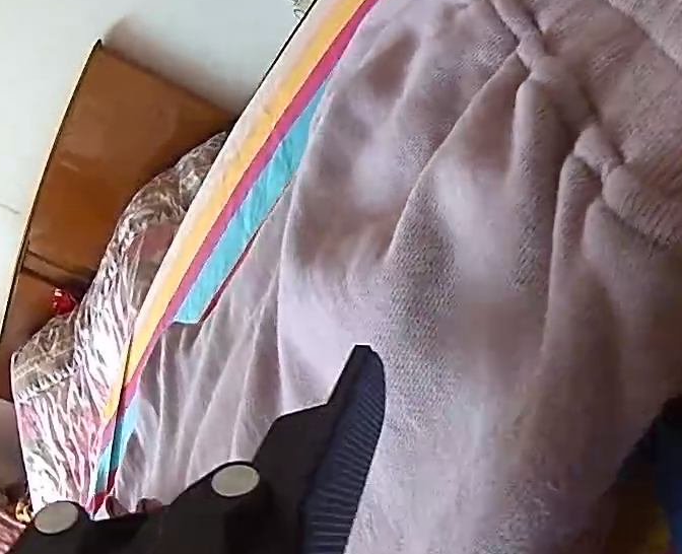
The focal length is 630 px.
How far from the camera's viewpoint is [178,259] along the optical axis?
0.611 metres

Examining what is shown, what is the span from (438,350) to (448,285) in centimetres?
1.4

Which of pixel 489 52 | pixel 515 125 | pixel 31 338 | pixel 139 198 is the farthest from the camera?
pixel 31 338

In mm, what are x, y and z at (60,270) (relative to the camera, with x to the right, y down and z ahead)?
(-973, 0, 1993)

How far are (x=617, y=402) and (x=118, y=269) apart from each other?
172.2cm

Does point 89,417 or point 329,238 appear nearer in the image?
point 329,238

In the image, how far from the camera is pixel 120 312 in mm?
1611

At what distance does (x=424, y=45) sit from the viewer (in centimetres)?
18.1

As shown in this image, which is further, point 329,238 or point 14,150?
point 14,150

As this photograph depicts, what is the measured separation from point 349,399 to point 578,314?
0.138 feet

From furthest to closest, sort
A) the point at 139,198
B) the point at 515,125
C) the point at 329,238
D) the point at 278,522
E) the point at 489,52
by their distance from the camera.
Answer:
the point at 139,198
the point at 329,238
the point at 489,52
the point at 515,125
the point at 278,522

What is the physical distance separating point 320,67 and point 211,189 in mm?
202

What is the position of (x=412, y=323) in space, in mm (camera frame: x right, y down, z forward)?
(15, 10, 135)

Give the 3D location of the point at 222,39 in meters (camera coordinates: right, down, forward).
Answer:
(-0.356, -0.643, 1.642)

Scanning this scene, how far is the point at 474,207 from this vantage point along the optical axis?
0.124m

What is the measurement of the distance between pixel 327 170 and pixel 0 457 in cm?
301.3

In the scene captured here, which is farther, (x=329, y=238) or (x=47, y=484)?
(x=47, y=484)

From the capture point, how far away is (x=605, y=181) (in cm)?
9.4

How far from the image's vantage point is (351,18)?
412mm

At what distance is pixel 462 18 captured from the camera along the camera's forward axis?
0.168 m

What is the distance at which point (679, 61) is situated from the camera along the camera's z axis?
0.302ft

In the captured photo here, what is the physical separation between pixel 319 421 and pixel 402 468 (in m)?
0.042

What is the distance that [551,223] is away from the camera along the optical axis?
4.15 inches
